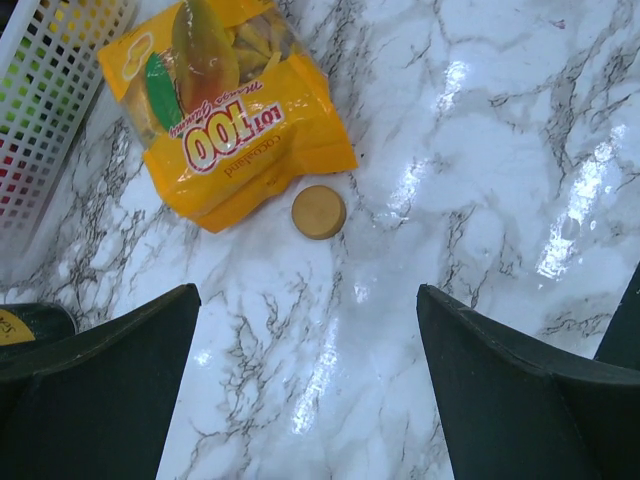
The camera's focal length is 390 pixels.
1. In this wrist photo, which way must the orange mango-gummy bag seen at <223, 94> be shifted sideways to sit at the horizontal centre?
Right.
2. Given the fingertips' 64 millimeters straight-line range, does the golden-orange round plastic screw cap seen at <318, 210> lie out of range? (Y/N)
Y.
